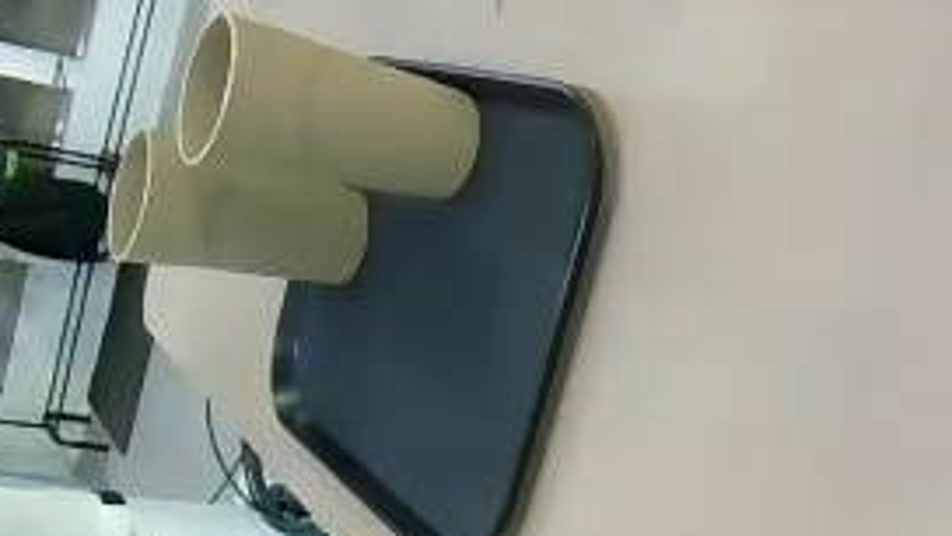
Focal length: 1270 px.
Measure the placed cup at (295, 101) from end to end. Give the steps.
Real span ≈ 17.1 cm
Edges: (184, 84), (478, 130)
Apparent span = √((478 − 184)² + (130 − 84)²) = 298 px
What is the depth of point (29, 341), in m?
4.628
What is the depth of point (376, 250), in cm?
82.3
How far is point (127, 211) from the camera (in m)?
0.825
